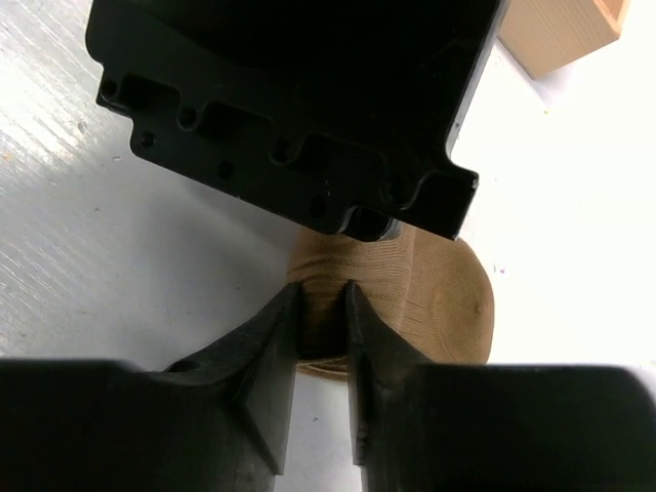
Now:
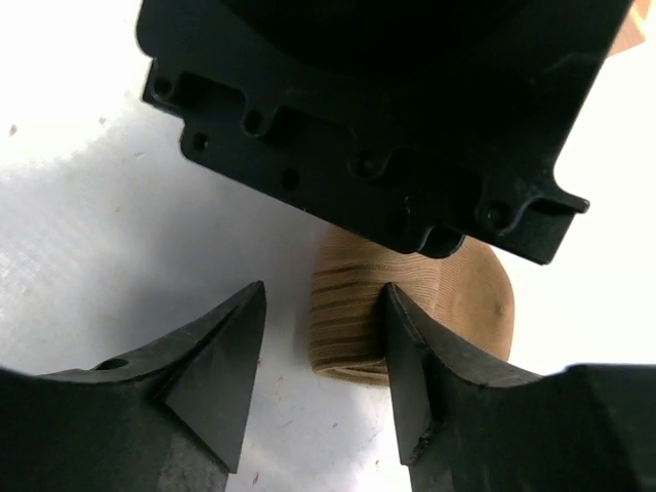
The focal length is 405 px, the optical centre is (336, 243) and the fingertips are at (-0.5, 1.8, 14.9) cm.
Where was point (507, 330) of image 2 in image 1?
[486, 329]
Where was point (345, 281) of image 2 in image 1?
[309, 275]
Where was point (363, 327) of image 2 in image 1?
[328, 323]
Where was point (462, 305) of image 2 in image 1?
[442, 305]
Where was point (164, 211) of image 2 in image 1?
[144, 212]
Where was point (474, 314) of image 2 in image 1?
[453, 313]
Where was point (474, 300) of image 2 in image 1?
[453, 300]
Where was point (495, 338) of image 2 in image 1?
[474, 337]
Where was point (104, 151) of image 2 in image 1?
[82, 154]
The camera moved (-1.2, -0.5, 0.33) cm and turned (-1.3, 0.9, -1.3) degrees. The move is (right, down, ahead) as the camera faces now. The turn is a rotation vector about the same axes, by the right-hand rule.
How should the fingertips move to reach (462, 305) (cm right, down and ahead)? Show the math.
Same point in image 1: (442, 305)
Lens distortion: small
Corrected for the turn = (442, 305) rotated by (1.3, -0.9, 1.3) degrees = (434, 298)
Disparity in x = 434 − 462 = -28 px
Pixels from centre = 434 − 336 = 98 px
Depth = (focal length × move right − pixels from centre × move ahead) / disparity = (405 × (-1.2) − 98 × 0.33) / (-28) = (-486 − 32.34) / (-28) = -518.34 / (-28) = 18.5 cm
Right of the camera = (x − centre x) × depth / focal length = (462 − 336) × 18.5 / 405 = 5.8 cm
Down from the camera = (y − centre y) × depth / focal length = (305 − 243) × 18.5 / 405 = 2.8 cm
From the fingertips = (right, down, depth) − fingertips = (5.8, 2.8, 18.5) − (-0.5, 1.8, 14.9) = (6.3, 1.0, 3.6) cm
Between the fingers? no
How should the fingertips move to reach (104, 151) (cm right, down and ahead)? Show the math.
Same point in image 1: (82, 154)
Lens distortion: small
Corrected for the turn = (82, 154) rotated by (1.3, -0.9, 1.3) degrees = (74, 137)
Disparity in x = 74 − 104 = -30 px
Pixels from centre = 74 − 336 = -262 px
Depth = (focal length × move right − pixels from centre × move ahead) / disparity = (405 × (-1.2) − (-262) × 0.33) / (-30) = (-486 − (-86.46)) / (-30) = -399.54 / (-30) = 13.3 cm
Right of the camera = (x − centre x) × depth / focal length = (104 − 336) × 13.3 / 405 = -7.6 cm
Down from the camera = (y − centre y) × depth / focal length = (151 − 243) × 13.3 / 405 = -3.0 cm
From the fingertips = (right, down, depth) − fingertips = (-7.6, -3.0, 13.3) − (-0.5, 1.8, 14.9) = (-7.1, -4.8, -1.6) cm
Between the fingers? no
